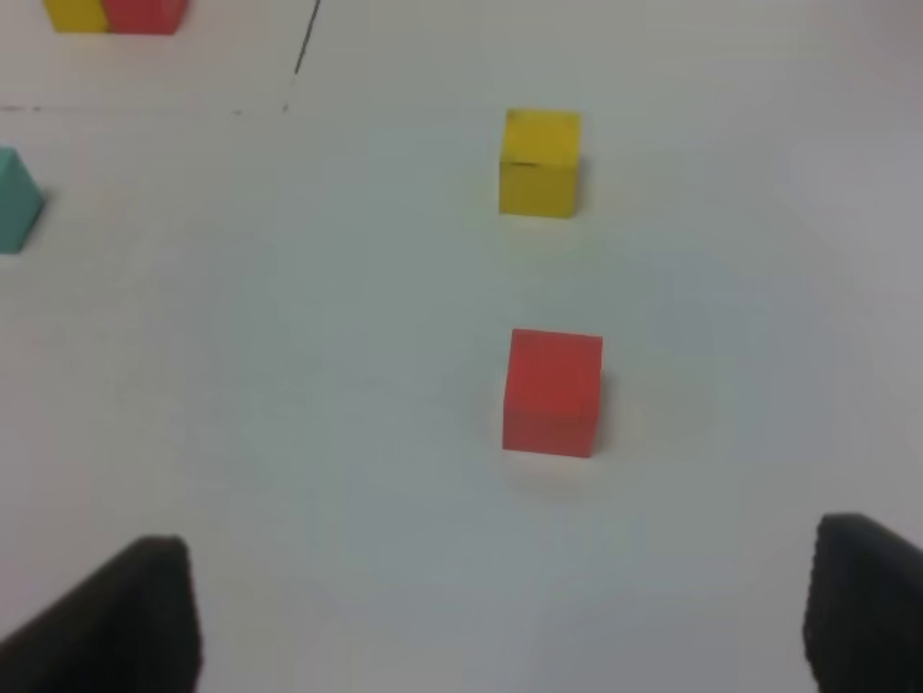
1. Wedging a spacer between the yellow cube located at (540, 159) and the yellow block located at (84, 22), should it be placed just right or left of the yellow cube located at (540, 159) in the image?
left
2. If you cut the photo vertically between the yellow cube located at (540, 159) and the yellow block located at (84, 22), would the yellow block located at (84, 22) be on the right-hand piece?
no
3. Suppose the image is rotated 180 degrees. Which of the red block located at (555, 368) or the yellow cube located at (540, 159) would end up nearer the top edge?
the red block
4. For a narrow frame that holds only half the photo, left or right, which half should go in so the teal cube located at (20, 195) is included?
left
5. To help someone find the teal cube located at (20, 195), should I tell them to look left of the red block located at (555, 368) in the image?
yes
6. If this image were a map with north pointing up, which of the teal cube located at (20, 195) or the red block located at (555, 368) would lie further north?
the teal cube
